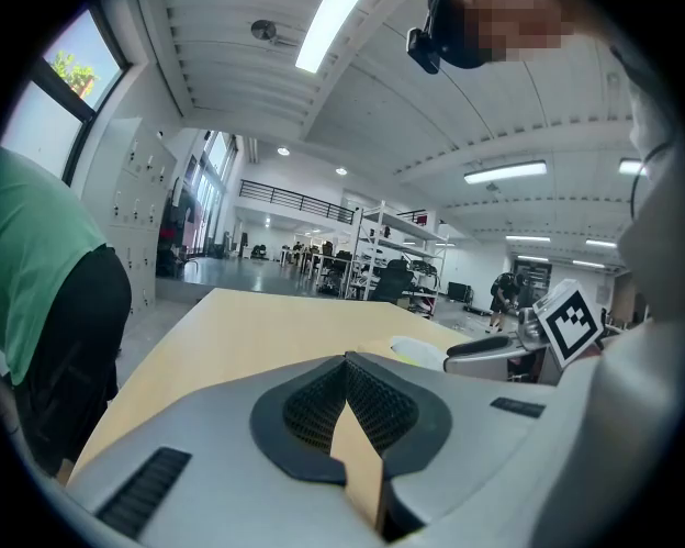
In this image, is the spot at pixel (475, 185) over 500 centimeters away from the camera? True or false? False
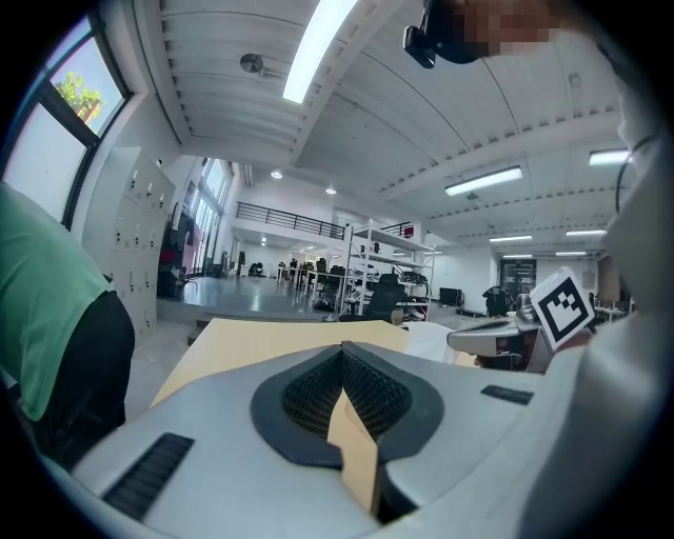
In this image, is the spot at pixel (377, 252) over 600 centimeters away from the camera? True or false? False
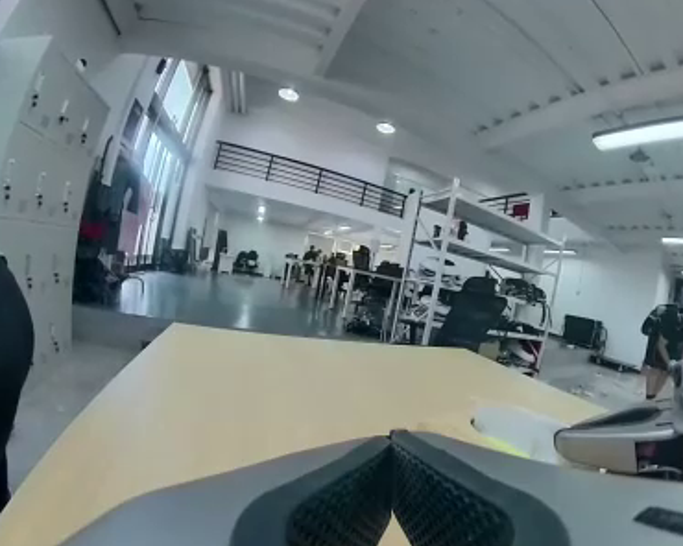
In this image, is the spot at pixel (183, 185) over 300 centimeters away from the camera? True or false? True
